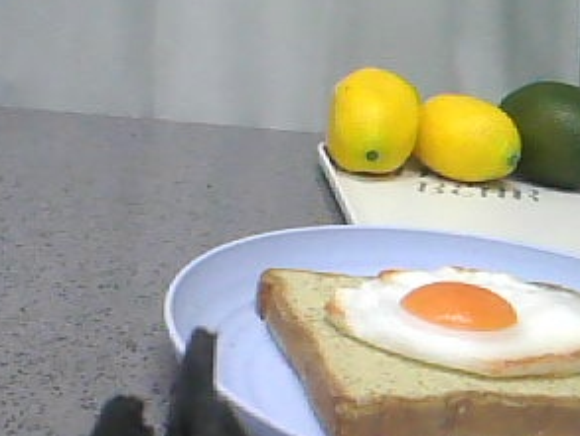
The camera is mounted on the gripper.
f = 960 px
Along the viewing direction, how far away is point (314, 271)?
It's roughly 41.1 cm from the lens.
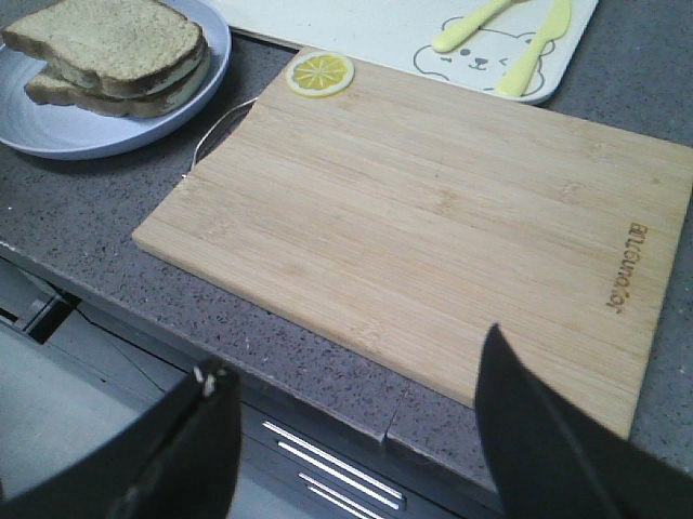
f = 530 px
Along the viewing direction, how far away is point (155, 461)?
It's roughly 7.5 cm from the lens.
